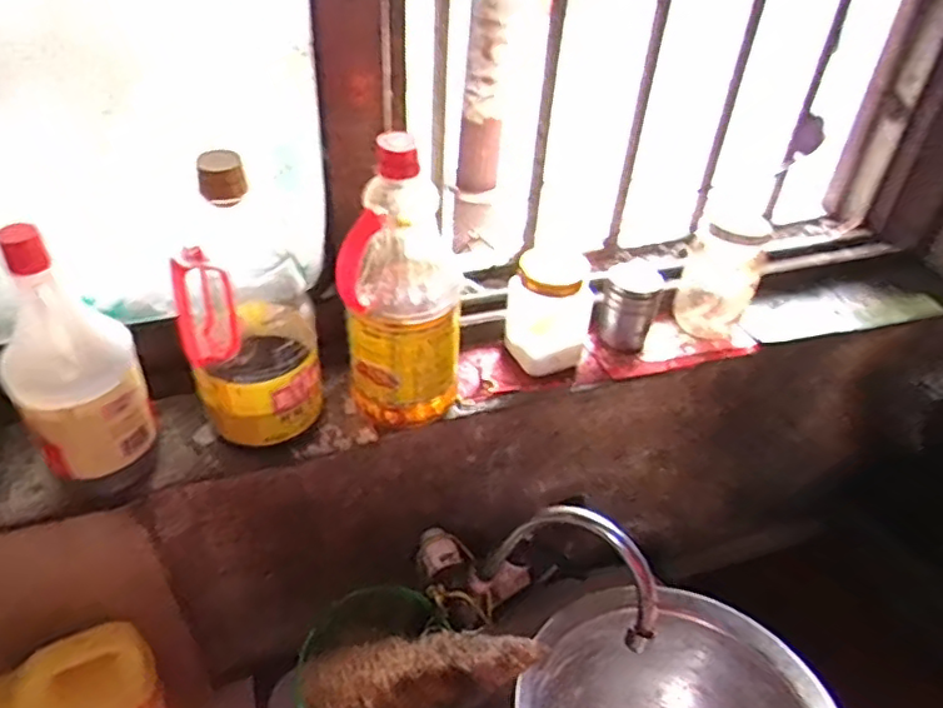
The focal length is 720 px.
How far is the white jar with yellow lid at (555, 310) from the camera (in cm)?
71.6
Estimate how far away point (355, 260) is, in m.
0.546
